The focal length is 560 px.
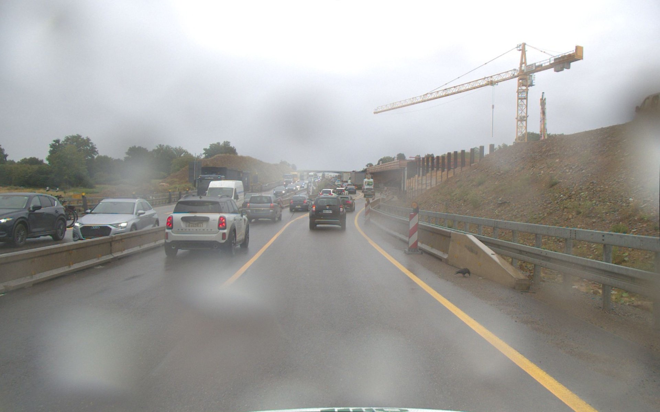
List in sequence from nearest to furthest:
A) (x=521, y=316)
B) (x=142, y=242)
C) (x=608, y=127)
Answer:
(x=521, y=316) → (x=142, y=242) → (x=608, y=127)

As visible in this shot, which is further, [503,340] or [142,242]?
[142,242]

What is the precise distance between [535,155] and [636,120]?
255 inches

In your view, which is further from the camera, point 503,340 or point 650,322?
point 650,322

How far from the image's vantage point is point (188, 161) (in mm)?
13858

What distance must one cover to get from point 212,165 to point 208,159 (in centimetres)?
18

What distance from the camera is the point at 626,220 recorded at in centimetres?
1631

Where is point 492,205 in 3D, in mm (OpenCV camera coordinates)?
(7872, 136, 27799)

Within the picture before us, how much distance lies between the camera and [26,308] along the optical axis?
26.2ft

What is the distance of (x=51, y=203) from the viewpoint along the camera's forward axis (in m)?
17.0

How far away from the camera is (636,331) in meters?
7.03

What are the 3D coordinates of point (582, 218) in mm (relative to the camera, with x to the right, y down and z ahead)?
(8270, 490, 18550)

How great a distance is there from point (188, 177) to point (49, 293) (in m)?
5.22

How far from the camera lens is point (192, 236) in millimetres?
13765

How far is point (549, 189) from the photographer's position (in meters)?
24.6

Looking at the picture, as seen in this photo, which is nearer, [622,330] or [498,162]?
[622,330]

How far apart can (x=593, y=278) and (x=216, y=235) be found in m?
8.76

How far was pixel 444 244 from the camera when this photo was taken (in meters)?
16.5

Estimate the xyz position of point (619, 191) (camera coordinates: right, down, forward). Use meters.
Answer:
(9.83, -0.36, 19.19)

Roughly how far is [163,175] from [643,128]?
21.0 m

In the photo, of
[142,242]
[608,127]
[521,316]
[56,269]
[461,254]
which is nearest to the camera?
[521,316]

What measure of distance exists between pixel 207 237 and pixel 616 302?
9106 millimetres

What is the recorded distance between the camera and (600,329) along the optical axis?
699cm
